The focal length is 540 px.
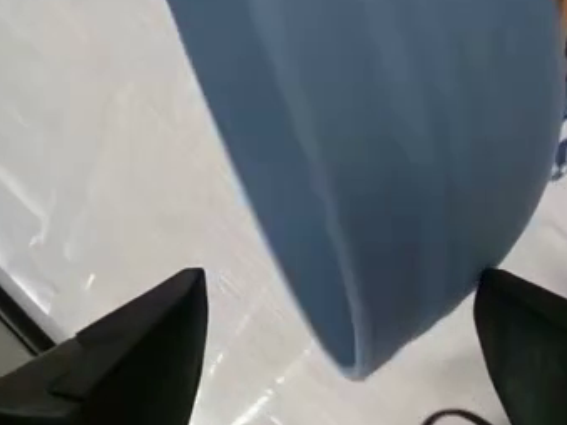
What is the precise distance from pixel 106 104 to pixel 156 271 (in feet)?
0.460

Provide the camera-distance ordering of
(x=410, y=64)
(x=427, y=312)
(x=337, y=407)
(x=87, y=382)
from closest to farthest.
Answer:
(x=87, y=382) < (x=410, y=64) < (x=427, y=312) < (x=337, y=407)

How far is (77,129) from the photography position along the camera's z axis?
44.2 cm

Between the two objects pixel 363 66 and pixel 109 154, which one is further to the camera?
pixel 109 154

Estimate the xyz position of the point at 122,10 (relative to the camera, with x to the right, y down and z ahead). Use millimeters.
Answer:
(-114, -143, 382)

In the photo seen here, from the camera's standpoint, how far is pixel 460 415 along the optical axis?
0.351 meters

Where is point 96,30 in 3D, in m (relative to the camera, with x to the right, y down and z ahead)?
(-0.139, -0.135, 0.399)

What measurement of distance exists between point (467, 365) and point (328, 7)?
1.018ft

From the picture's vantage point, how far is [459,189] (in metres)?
0.096

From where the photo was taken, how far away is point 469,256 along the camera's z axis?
10.5cm

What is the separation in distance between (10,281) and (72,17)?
293 millimetres

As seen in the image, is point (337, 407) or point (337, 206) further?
point (337, 407)

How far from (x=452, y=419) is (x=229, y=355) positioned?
178 mm

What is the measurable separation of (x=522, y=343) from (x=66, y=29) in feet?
1.371

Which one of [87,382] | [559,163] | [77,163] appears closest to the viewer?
[87,382]

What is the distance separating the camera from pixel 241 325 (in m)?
0.426

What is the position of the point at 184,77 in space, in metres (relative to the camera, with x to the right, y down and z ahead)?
(-0.068, -0.094, 0.375)

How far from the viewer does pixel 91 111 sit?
16.88 inches

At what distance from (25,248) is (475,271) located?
0.510 metres

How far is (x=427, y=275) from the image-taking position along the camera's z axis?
0.333ft

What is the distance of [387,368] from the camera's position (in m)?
0.370

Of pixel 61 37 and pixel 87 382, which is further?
pixel 61 37

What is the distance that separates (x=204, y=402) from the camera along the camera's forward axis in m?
0.477
